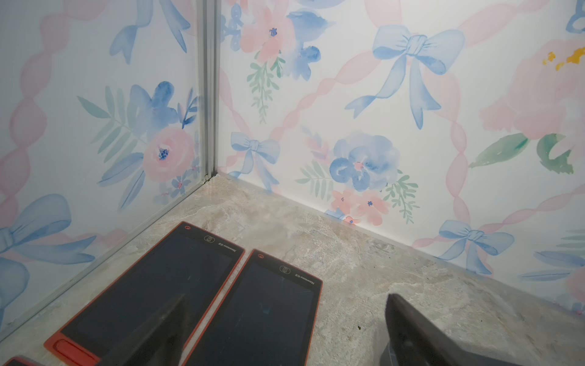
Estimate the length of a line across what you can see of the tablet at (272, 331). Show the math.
Actual size ≈ 14.1 cm
Edge pixels: (219, 307), (308, 348)
Size in pixels = √((308 − 219)² + (348 − 307)²) = 98 px
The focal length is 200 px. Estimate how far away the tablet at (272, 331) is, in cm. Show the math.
Depth = focal length × actual size ÷ size in pixels = 200 × 14.1 ÷ 98 = 28.8 cm
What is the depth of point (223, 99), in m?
0.525
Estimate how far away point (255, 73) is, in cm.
47.6
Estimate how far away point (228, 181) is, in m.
0.562
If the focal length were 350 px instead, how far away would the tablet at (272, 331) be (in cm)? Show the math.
Depth = focal length × actual size ÷ size in pixels = 350 × 14.1 ÷ 98 = 50.4 cm
